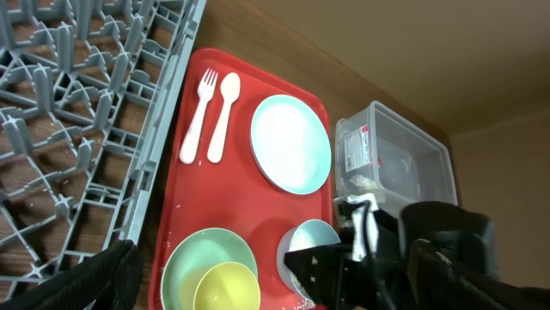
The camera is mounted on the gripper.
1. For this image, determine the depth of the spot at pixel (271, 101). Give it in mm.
Approximately 499 mm.
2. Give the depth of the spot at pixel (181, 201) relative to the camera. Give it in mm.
I'd estimate 368 mm.
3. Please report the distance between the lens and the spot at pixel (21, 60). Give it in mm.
Depth: 296 mm.
